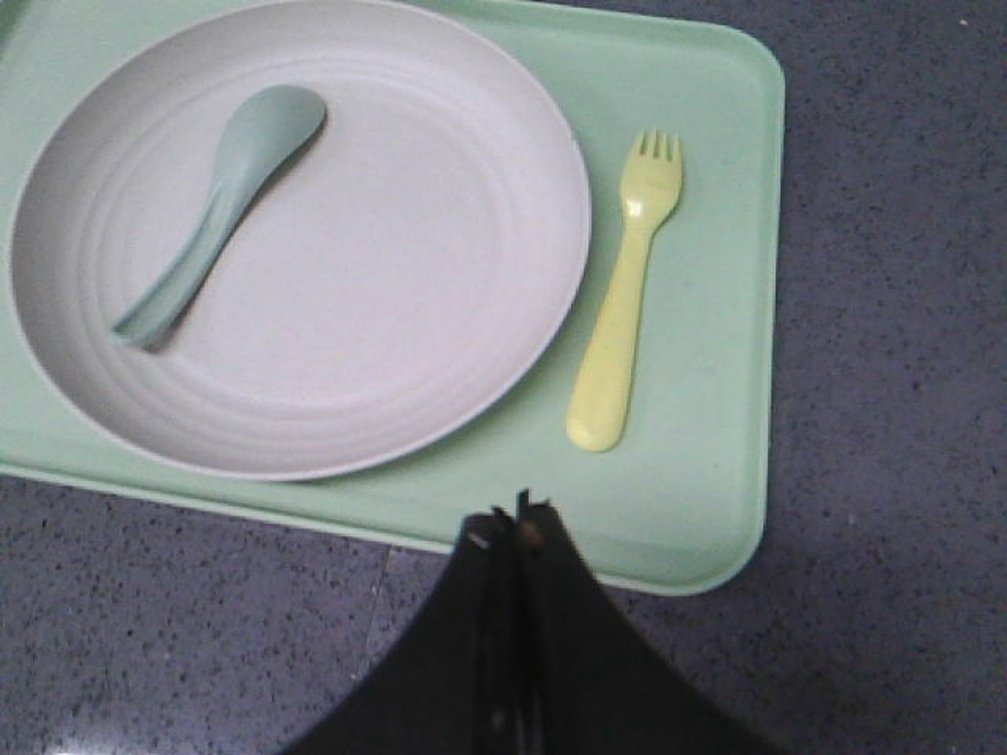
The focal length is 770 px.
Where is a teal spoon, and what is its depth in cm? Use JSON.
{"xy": [277, 118], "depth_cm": 34.1}
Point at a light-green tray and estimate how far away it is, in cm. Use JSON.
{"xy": [663, 511], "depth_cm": 28.4}
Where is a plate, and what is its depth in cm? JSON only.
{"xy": [400, 279], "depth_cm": 32.5}
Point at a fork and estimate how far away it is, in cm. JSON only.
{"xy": [652, 173], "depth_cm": 34.1}
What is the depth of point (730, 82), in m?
0.371
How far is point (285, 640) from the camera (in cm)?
26.9
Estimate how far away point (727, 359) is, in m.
0.310
